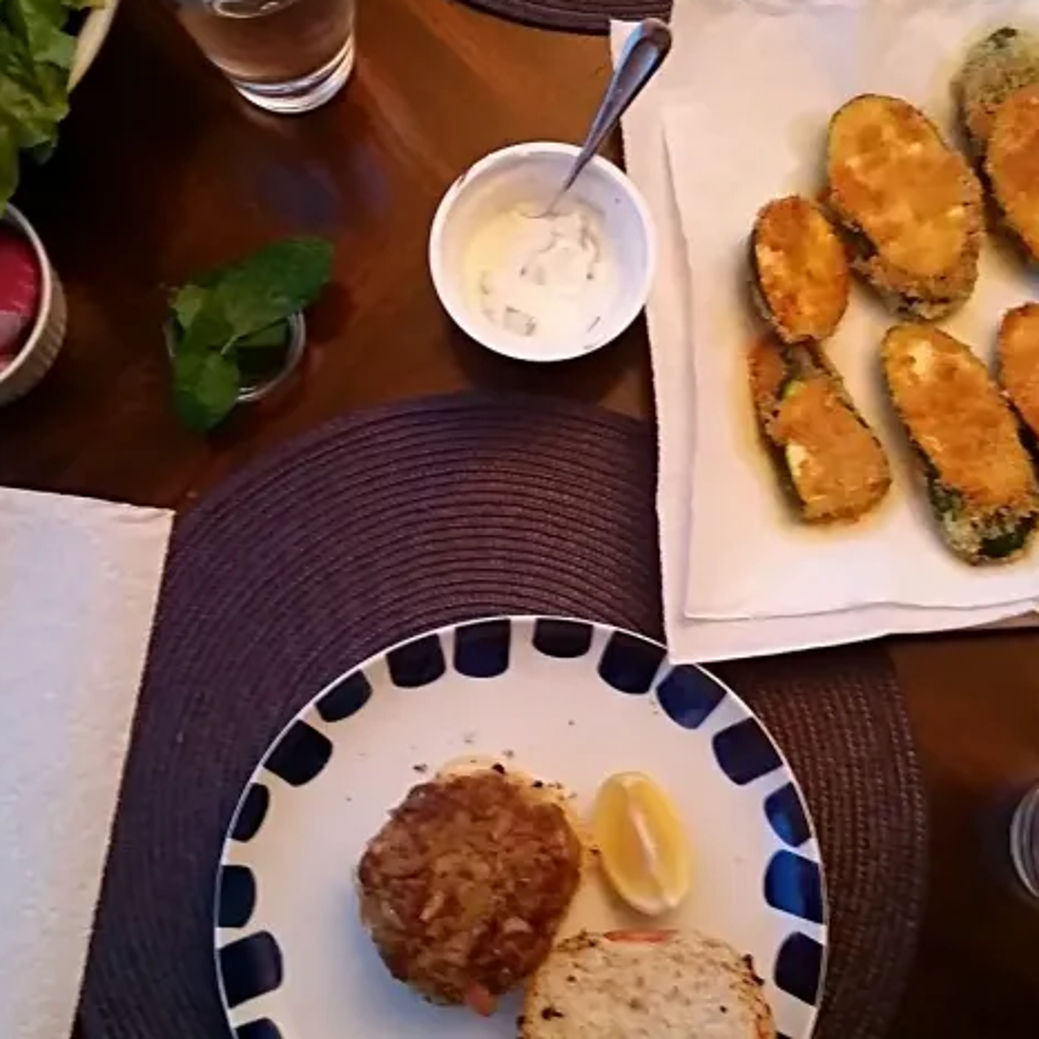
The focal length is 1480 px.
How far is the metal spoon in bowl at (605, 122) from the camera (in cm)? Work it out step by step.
Edges: (661, 20), (552, 215)
Actual size ≈ 12.5 cm
Size in the image = √((661 − 552)² + (215 − 20)²) = 223 px
Depth = focal length × actual size / size in the image = 1480 × 12.5 / 223 = 83.0 cm
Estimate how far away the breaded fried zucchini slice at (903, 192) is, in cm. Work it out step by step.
Edges: (855, 96), (951, 312)
Actual size ≈ 14.5 cm
Size in the image = √((951 − 855)² + (312 − 96)²) = 236 px
Depth = focal length × actual size / size in the image = 1480 × 14.5 / 236 = 90.9 cm
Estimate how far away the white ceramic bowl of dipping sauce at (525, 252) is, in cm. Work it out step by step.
Edges: (428, 251), (655, 251)
Actual size ≈ 13.7 cm
Size in the image = 655 − 428 = 227 px
Depth = focal length × actual size / size in the image = 1480 × 13.7 / 227 = 89.3 cm
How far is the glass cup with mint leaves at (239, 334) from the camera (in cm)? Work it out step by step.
Edges: (328, 244), (187, 424)
Actual size ≈ 12.7 cm
Size in the image = √((328 − 187)² + (424 − 244)²) = 229 px
Depth = focal length × actual size / size in the image = 1480 × 12.7 / 229 = 82.1 cm
